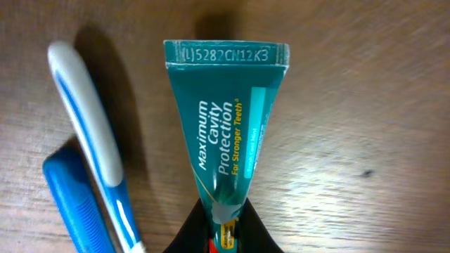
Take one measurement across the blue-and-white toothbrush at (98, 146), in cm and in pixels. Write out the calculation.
True size ≈ 1.1 cm
Opposite edges: (84, 153), (115, 140)
Apparent size = √((115 - 84)² + (153 - 140)²) = 34 px
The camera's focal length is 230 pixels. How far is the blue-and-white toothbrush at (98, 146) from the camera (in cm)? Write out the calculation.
Depth = focal length × true size / apparent size = 230 × 1.1 / 34 = 7.4 cm
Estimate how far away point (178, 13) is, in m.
0.07
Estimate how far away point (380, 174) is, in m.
0.10
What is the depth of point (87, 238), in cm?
8.9
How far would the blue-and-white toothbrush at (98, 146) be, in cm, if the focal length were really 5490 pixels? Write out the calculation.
Depth = focal length × true size / apparent size = 5490 × 1.1 / 34 = 177.6 cm
